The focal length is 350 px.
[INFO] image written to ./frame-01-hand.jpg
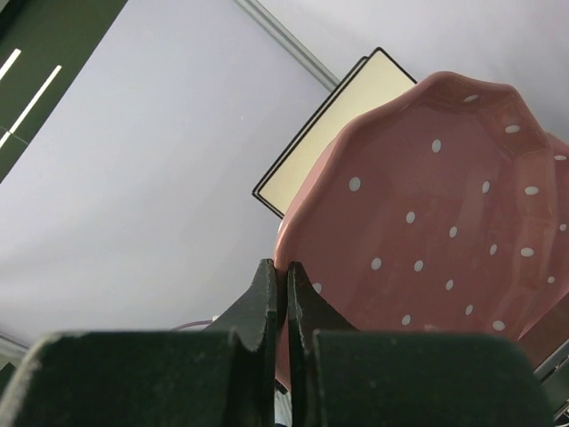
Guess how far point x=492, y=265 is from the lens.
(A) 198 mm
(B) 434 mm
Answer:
(A) 198 mm
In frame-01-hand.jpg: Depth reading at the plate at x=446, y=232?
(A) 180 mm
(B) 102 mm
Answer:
(A) 180 mm
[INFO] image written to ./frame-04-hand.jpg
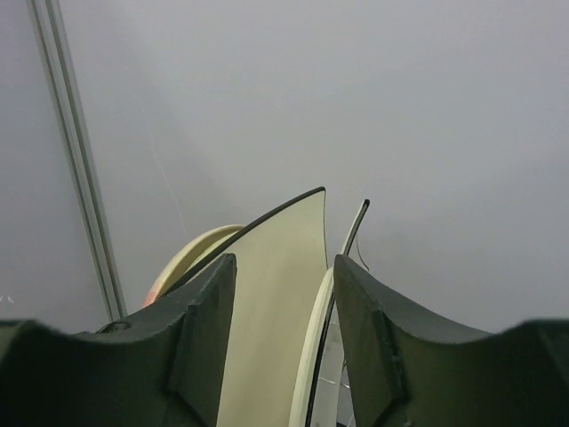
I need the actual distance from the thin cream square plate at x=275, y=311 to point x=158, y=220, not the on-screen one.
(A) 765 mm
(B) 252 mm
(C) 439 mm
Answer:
(C) 439 mm
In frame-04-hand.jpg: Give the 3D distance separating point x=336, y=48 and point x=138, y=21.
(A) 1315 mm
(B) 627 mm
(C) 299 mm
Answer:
(C) 299 mm
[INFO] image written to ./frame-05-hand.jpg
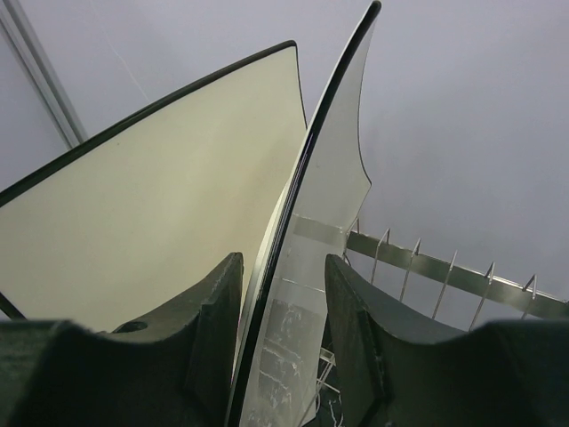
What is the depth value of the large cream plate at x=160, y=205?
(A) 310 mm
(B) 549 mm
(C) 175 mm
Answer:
(C) 175 mm
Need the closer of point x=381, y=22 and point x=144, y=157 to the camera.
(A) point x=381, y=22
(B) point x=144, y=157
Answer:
(B) point x=144, y=157
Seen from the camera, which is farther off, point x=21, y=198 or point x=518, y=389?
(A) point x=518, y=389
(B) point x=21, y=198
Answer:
(B) point x=21, y=198
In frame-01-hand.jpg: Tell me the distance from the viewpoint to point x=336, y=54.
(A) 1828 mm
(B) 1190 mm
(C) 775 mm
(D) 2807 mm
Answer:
(C) 775 mm
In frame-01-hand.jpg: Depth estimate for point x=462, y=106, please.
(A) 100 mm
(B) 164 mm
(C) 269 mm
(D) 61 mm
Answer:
(B) 164 mm
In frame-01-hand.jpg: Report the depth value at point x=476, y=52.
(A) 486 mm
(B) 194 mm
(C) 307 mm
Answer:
(A) 486 mm
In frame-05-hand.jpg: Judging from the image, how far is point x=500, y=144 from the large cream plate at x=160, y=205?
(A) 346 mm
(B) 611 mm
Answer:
(A) 346 mm
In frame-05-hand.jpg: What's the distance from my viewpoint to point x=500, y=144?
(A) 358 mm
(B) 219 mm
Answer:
(A) 358 mm
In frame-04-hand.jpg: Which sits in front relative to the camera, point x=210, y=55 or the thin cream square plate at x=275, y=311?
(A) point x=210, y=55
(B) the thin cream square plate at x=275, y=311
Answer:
(B) the thin cream square plate at x=275, y=311
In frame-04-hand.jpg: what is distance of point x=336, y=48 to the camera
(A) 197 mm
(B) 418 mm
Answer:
(B) 418 mm
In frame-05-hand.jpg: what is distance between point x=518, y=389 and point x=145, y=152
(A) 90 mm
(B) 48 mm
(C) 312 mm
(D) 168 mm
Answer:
(D) 168 mm
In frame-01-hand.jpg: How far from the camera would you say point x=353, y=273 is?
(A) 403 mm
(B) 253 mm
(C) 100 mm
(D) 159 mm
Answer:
(D) 159 mm
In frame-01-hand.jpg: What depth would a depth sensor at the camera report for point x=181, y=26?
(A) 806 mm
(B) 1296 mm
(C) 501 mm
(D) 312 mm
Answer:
(A) 806 mm
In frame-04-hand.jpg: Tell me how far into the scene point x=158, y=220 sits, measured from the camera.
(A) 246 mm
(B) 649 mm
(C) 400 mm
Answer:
(B) 649 mm
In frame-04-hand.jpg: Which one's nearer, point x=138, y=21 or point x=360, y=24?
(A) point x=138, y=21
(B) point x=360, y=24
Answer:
(B) point x=360, y=24
